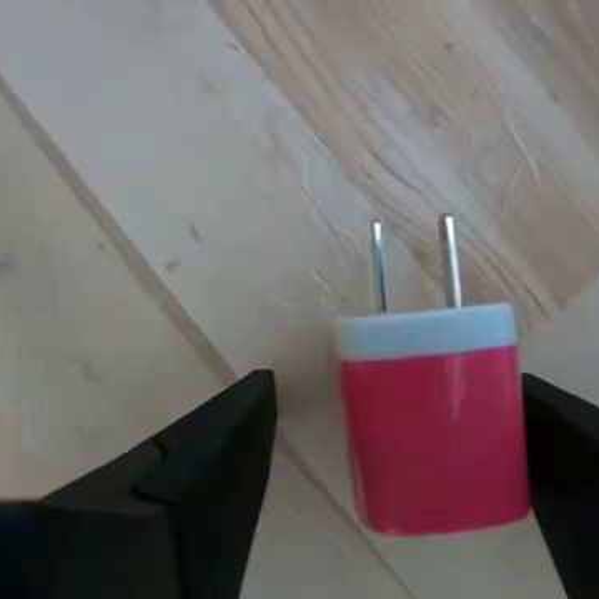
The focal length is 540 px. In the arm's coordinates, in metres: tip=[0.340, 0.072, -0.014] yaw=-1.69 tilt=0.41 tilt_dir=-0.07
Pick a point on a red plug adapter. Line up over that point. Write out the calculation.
Red plug adapter: pixel (431, 390)
Where the gripper would land: (392, 395)
Error right in the picture ≈ 0.003 m
Error up in the picture ≈ 0.004 m
Picture right, in the arm's axes = (cos(yaw), sin(yaw)) = (cos(-1.69), sin(-1.69)) = (-0.119, -0.993)
Picture up, in the arm's axes = (-sin(yaw), cos(yaw)) = (0.993, -0.119)
Move = error right × picture right + error up × picture up = 0.003 × (-0.119, -0.993) + 0.004 × (0.993, -0.119) = (0.004, -0.003) m
New position = tip + move = (0.340, 0.072) + (0.004, -0.003) = (0.344, 0.069) m
Length of the move = √(0.004² + (-0.003)²) = 0.005 m
Lined up before the move (within 0.02 m)? 0.005 < 0.02, so yes
